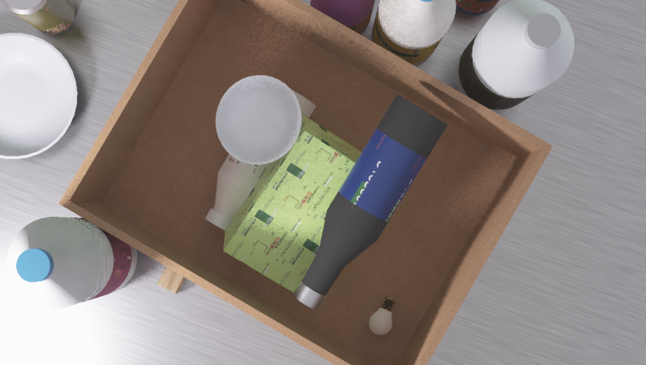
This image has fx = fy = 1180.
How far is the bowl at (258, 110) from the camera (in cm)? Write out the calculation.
Actual size: about 9.4 cm
Edges: (258, 75), (258, 164)
Size in pixels = 164 - 75 = 89 px
Distance = focal length * actual size / size in pixels = 1180 * 9.4 / 89 = 124.6 cm
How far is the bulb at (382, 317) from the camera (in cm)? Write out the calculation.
Actual size: about 4.4 cm
Edges: (375, 333), (392, 298)
Size in pixels = sqrt((392 - 375)^2 + (333 - 298)^2) = 39 px
Distance = focal length * actual size / size in pixels = 1180 * 4.4 / 39 = 133.1 cm
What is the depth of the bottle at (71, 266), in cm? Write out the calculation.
Actual size: about 8.3 cm
Edges: (71, 217), (71, 305)
Size in pixels = 305 - 217 = 88 px
Distance = focal length * actual size / size in pixels = 1180 * 8.3 / 88 = 111.3 cm
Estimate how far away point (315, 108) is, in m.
1.355
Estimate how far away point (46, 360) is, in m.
1.346
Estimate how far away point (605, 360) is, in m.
1.348
